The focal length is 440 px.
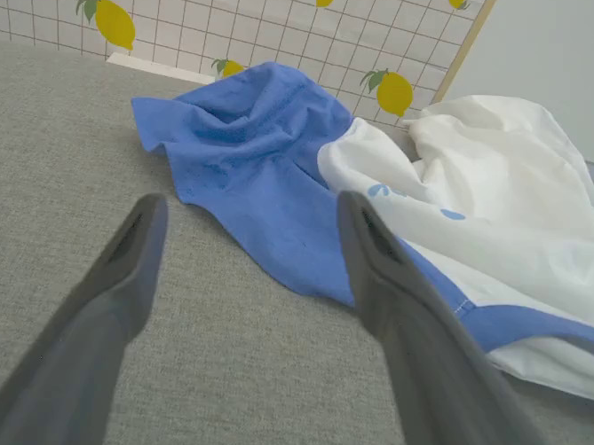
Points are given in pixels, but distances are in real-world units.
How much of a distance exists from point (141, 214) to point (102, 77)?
0.301 meters

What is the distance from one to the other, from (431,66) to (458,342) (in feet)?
3.012

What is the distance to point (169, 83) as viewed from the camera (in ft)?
1.219

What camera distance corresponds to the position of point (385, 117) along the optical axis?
0.962m

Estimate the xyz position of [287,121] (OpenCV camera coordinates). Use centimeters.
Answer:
(-0.6, -6.5, 27.3)

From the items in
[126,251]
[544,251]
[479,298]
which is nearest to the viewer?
[126,251]

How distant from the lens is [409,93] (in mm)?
928

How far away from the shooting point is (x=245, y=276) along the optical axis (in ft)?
0.718

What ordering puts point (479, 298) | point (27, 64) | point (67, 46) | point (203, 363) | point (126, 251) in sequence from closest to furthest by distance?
point (126, 251) < point (203, 363) < point (479, 298) < point (27, 64) < point (67, 46)

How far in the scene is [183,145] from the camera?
9.32 inches

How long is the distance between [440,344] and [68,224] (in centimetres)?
19.4

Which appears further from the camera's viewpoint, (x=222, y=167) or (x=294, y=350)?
(x=222, y=167)

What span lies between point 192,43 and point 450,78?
0.534m

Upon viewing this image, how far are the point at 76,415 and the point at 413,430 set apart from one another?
0.161ft

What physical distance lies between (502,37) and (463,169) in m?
0.902

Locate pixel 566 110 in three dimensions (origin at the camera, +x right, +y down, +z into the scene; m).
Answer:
(0.687, -0.291, 1.171)

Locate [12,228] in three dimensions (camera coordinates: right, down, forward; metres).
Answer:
(-0.139, 0.004, 0.196)

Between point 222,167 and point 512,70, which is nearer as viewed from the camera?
point 222,167

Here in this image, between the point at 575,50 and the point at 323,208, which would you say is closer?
the point at 323,208

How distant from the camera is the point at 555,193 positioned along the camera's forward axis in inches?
13.47

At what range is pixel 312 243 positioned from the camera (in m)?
0.236

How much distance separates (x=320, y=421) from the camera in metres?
0.181

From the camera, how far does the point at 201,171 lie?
24.4 cm
